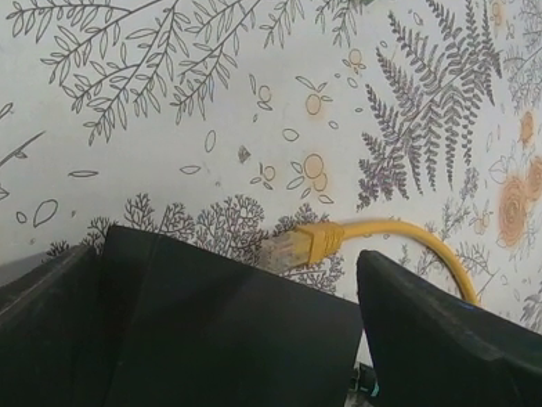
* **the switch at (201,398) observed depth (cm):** 15.2
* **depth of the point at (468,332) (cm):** 9.0
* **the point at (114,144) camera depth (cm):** 15.4
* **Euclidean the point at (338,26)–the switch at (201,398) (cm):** 15.1
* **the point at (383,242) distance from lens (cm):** 25.4
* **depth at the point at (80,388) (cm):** 13.9
